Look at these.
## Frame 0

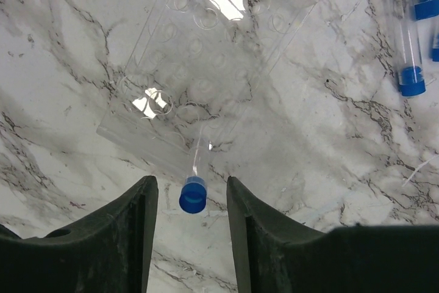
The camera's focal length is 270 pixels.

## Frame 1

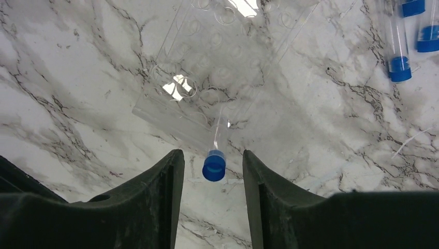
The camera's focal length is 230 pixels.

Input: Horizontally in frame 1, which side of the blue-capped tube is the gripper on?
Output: Left.
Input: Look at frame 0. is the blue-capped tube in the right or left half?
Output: Right.
